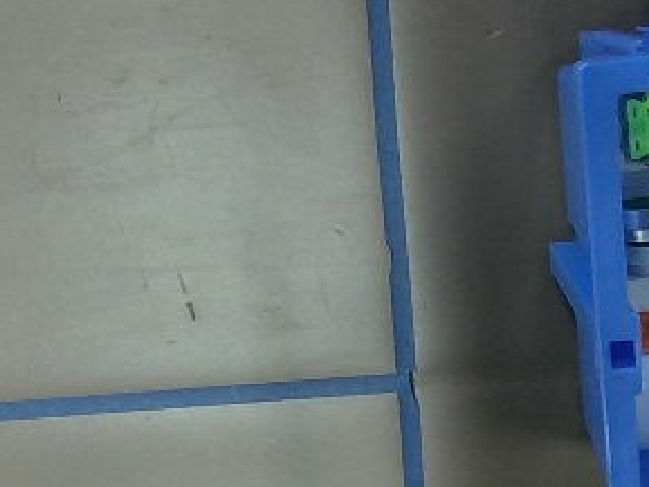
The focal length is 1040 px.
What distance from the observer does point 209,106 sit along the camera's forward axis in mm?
478

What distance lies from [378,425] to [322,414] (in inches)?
1.10

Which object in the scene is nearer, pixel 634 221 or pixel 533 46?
pixel 634 221

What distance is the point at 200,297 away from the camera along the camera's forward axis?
501 mm

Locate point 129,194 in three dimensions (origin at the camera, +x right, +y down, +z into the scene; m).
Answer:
(-0.091, -0.023, 0.491)

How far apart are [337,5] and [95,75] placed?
0.379 ft

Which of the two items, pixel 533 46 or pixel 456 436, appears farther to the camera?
pixel 456 436

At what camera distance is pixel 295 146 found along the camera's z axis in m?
0.479

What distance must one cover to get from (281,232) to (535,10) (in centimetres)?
15.4

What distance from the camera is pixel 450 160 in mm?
474

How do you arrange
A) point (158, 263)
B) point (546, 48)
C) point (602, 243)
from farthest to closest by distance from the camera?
point (158, 263), point (546, 48), point (602, 243)

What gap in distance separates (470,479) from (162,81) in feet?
0.797

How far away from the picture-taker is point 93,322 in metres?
0.509

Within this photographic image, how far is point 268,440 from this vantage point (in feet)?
1.697

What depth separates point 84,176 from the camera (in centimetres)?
49.1

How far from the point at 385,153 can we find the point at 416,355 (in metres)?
0.100

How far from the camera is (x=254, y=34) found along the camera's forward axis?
0.467 m

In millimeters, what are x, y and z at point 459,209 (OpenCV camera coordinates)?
(63, -16, 480)

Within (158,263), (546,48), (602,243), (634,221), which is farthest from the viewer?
(158,263)

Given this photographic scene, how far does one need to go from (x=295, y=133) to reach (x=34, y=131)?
12.1 centimetres

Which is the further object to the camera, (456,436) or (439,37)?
(456,436)

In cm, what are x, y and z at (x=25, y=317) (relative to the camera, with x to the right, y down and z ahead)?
(-14.5, 3.6, 51.1)

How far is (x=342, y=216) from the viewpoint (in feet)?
1.593
